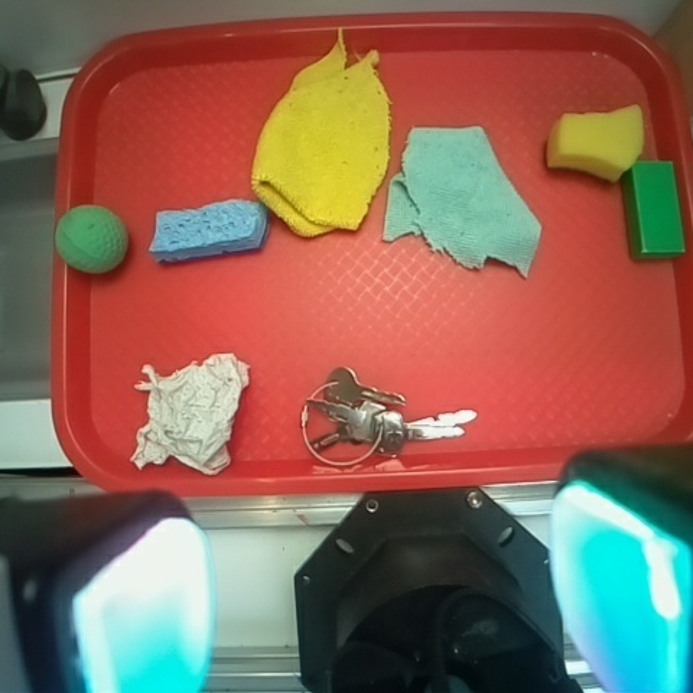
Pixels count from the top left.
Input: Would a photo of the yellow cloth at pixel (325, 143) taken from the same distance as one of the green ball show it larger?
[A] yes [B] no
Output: A
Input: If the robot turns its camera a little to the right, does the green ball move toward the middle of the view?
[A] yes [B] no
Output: B
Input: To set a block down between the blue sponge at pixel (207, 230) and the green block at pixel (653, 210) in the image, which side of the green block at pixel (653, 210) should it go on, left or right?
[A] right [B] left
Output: B
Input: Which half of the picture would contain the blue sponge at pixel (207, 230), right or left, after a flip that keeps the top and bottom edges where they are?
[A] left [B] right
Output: B
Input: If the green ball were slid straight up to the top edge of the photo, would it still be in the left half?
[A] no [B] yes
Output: B
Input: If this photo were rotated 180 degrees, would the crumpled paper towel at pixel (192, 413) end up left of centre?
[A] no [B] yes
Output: A
